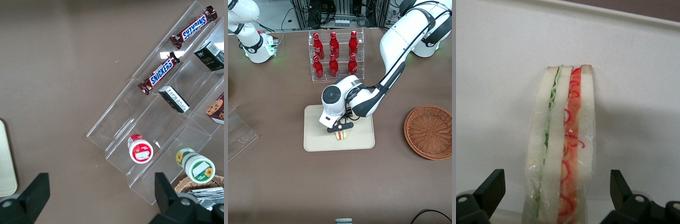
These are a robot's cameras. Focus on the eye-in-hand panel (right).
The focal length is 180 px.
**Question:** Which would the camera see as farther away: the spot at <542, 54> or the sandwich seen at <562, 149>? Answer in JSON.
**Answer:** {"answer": "spot at <542, 54>"}

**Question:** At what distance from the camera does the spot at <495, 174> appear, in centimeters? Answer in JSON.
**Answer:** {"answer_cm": 13.7}

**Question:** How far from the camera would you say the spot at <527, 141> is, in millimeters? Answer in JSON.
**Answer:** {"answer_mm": 212}

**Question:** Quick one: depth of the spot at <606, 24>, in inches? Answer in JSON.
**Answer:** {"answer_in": 7.1}

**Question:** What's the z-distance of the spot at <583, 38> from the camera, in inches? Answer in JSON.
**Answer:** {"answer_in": 7.3}

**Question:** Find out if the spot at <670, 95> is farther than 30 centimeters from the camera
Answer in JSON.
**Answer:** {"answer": false}

